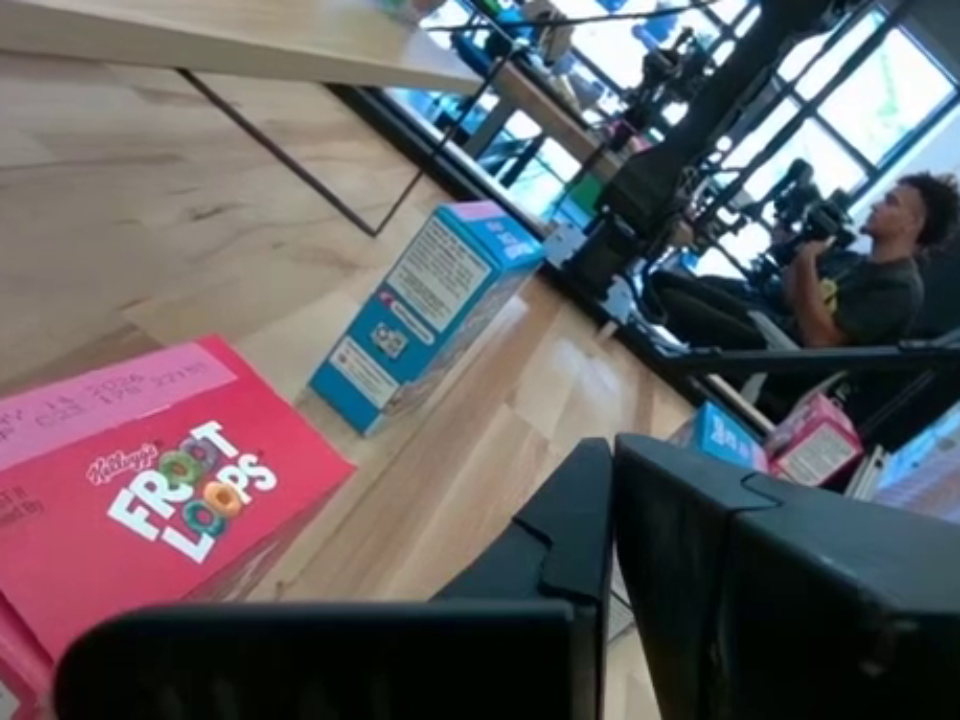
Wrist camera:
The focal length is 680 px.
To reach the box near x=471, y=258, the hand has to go left.
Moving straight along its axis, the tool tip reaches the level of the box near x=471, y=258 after 20.7 cm.
